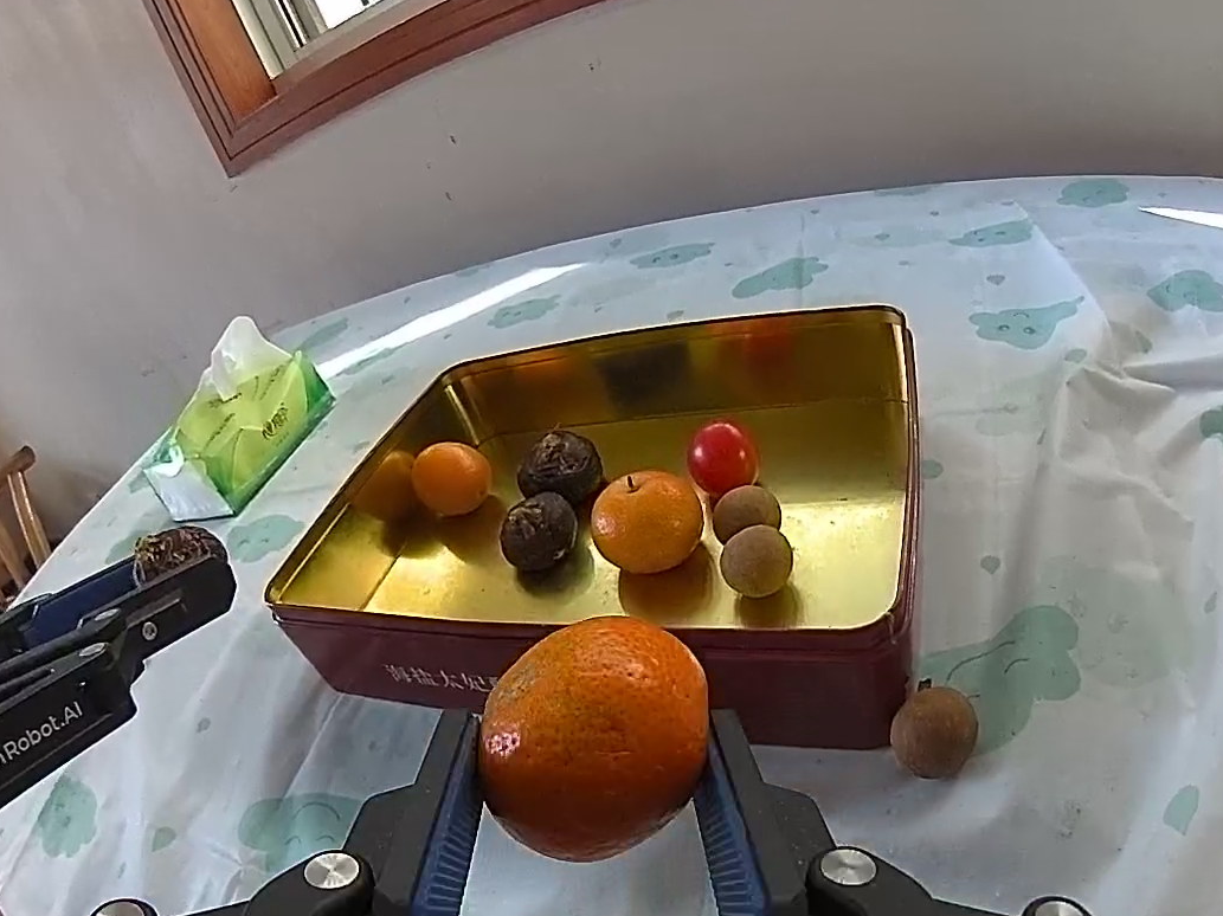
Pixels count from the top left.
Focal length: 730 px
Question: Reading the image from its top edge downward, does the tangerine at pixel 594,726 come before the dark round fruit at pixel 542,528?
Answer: No.

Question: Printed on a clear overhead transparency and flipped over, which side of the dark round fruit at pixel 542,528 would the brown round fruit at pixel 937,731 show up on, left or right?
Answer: Left.

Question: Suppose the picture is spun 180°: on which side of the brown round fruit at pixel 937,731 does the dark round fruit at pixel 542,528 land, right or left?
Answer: Right.

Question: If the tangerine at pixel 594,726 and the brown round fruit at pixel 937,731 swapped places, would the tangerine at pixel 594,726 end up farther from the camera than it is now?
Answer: Yes.

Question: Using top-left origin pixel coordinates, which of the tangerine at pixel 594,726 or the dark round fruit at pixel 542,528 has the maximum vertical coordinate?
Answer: The tangerine.

